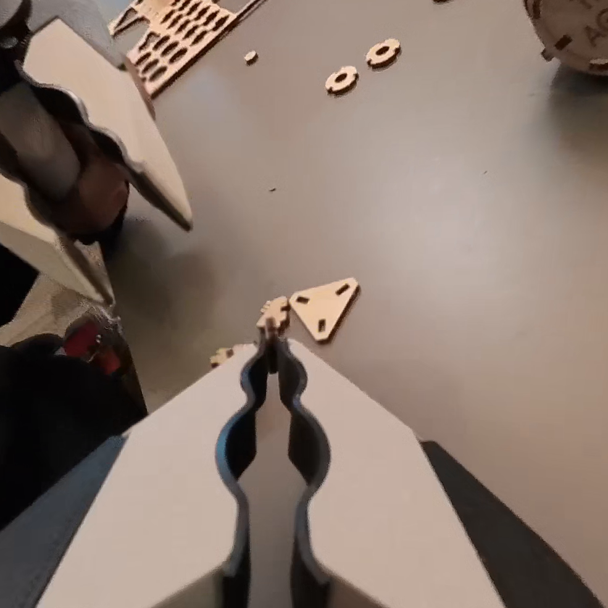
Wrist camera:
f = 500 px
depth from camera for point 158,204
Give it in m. ~0.182m
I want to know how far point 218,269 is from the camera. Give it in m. ~0.249m
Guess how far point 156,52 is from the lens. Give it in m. ~0.423m
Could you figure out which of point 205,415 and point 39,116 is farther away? point 39,116
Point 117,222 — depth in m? ~0.305m
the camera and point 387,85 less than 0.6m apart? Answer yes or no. yes
